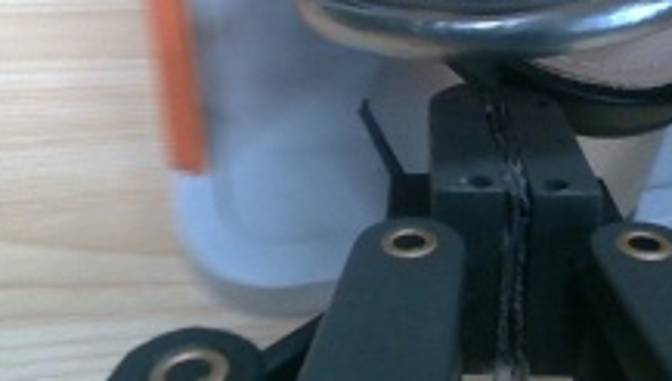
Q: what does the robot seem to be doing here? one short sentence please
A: it seems to be handling or reaching for a shiny metal-rimmed object.
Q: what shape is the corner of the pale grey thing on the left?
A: rounded
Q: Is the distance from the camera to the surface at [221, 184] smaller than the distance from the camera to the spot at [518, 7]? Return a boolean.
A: False
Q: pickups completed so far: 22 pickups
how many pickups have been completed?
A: 22 pickups
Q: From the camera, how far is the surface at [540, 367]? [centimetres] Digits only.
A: 8.3
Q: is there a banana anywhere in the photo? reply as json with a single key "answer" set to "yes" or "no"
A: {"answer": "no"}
